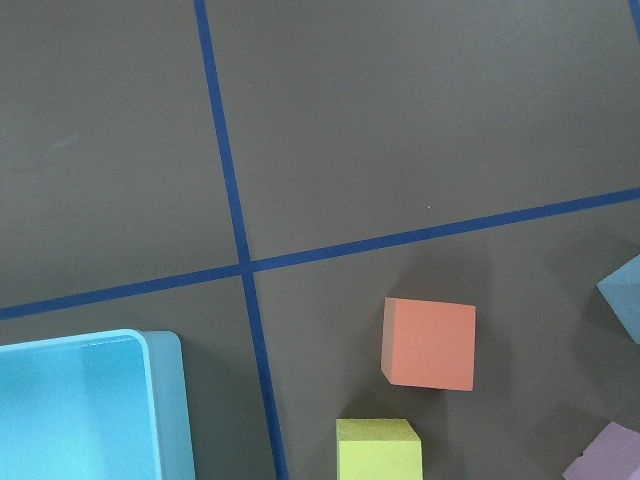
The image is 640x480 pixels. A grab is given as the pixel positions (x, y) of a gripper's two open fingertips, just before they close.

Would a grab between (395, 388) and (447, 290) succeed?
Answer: Yes

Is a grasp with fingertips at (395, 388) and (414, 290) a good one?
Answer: Yes

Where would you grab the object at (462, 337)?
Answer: [[421, 289], [430, 390]]

